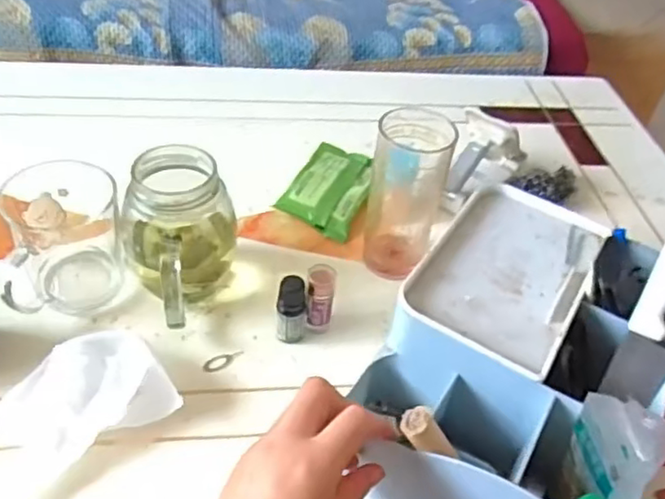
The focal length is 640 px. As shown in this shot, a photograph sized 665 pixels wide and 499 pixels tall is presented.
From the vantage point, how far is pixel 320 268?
20.22 inches

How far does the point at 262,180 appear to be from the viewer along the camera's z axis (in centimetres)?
68.9

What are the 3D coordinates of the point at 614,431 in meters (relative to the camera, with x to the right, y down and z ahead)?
(0.151, 0.098, 0.343)

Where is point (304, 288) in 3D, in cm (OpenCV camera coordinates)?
(-2.2, 3.1, 50.9)

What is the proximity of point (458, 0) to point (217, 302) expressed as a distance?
99.3 cm

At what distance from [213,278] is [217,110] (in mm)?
295

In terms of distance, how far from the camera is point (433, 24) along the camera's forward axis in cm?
121.1

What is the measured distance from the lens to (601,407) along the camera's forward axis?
357 mm

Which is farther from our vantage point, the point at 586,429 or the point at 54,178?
the point at 54,178

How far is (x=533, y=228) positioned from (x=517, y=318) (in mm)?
99

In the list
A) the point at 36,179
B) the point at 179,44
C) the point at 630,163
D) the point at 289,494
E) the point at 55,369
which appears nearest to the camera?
the point at 289,494

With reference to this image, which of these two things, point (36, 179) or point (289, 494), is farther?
point (36, 179)

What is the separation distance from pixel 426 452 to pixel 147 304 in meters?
0.293

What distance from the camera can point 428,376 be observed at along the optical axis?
1.449ft

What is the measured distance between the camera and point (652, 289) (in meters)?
0.416

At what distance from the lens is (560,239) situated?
499 millimetres

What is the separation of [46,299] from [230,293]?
0.500ft

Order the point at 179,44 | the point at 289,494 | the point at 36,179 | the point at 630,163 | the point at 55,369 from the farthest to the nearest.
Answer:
the point at 179,44
the point at 630,163
the point at 36,179
the point at 55,369
the point at 289,494

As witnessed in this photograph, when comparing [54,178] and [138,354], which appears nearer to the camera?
[138,354]

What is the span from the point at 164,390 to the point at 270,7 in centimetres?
95.6

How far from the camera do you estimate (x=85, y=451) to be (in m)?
0.439

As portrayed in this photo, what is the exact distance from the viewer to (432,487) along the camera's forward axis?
39.3 cm

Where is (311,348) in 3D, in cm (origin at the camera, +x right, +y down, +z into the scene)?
(-1.7, 8.3, 53.7)
